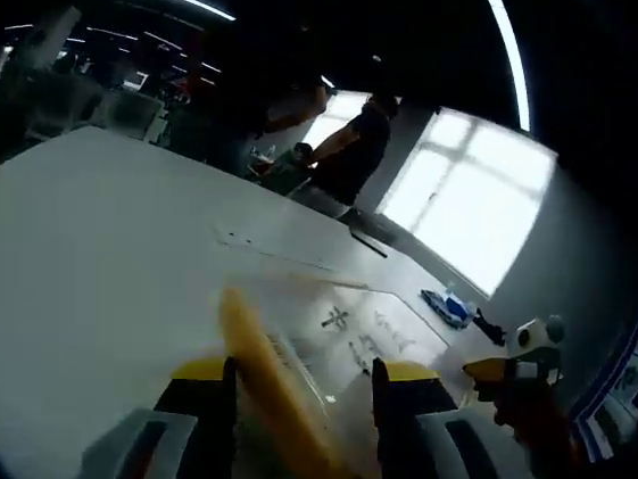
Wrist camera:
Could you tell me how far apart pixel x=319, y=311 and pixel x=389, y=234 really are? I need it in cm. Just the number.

278.0

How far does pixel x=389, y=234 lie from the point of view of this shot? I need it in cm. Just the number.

297.9

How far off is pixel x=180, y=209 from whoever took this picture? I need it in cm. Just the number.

38.4

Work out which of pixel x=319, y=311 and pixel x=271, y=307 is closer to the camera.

pixel x=271, y=307

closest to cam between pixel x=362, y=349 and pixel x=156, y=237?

pixel x=156, y=237

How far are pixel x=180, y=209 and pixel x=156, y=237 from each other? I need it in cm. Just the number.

12.9

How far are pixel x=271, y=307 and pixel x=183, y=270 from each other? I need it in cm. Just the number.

12.0

